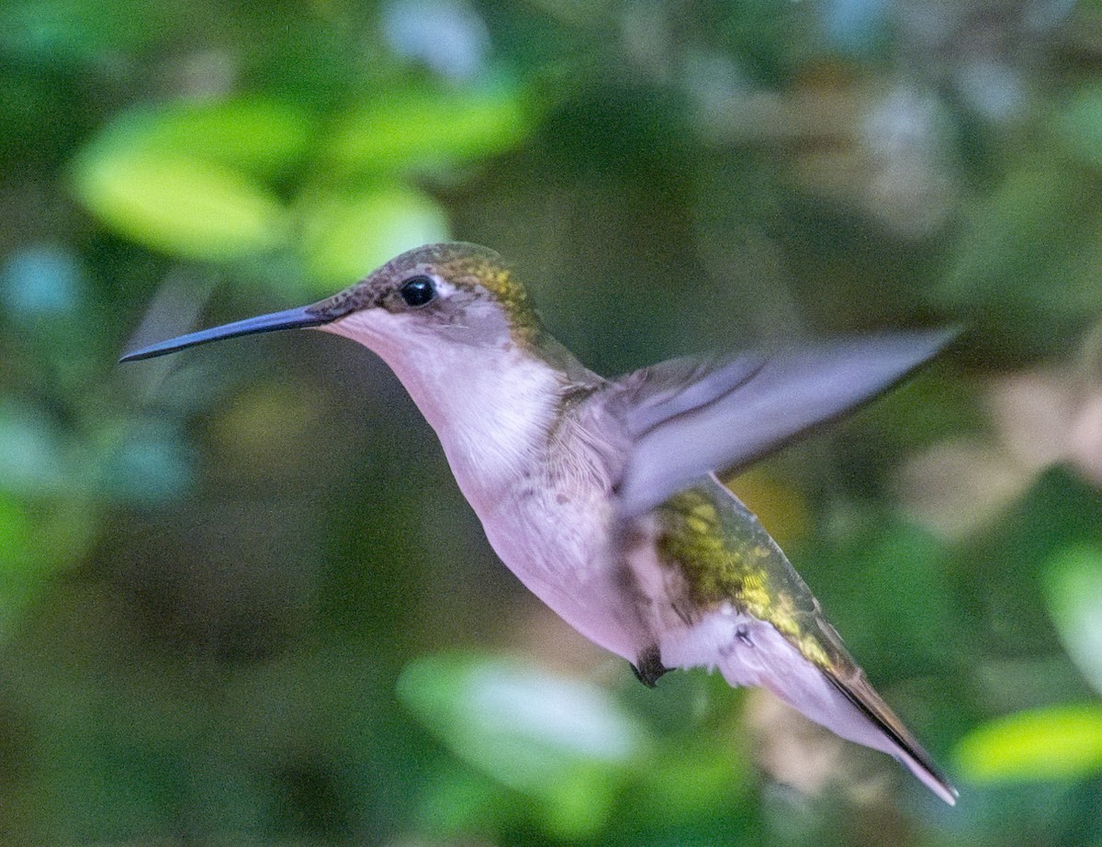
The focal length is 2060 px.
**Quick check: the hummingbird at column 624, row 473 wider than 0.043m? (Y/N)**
N

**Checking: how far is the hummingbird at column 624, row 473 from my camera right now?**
About 0.162m.

